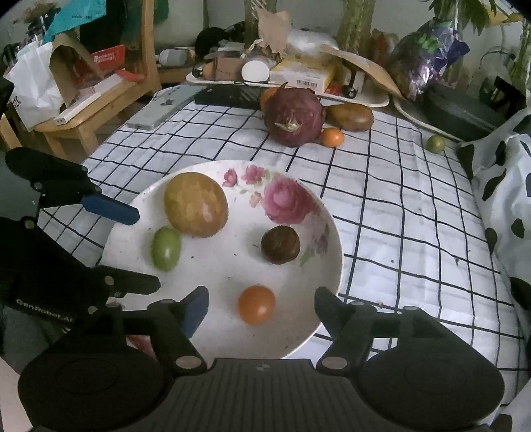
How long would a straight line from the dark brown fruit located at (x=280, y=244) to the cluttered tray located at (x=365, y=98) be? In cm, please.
approximately 37.9 cm
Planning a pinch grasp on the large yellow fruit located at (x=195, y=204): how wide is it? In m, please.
approximately 0.055 m
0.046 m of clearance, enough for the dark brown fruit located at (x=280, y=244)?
yes
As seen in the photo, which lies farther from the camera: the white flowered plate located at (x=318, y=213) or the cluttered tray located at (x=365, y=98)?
the cluttered tray
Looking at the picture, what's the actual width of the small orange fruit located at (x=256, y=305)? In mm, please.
approximately 27 mm
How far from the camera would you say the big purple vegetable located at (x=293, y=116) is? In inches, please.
approximately 10.4 in
